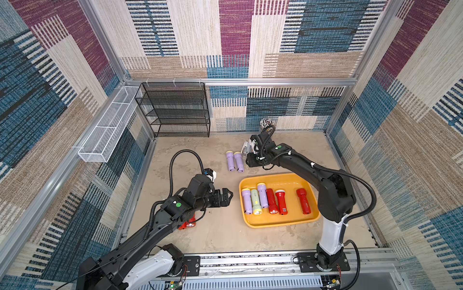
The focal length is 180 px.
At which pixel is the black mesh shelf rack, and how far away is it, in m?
(171, 108), 1.110 m
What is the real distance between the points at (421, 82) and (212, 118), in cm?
94.9
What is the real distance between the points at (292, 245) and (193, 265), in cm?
42.8
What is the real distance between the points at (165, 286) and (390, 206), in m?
0.990
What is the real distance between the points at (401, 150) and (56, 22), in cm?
130.4
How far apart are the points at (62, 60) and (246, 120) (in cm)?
88.4
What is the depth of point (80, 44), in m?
0.687
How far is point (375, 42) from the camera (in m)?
0.810
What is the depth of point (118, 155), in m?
0.908
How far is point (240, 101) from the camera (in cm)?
108.6
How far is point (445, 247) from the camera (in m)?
0.579
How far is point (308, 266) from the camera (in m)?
0.739
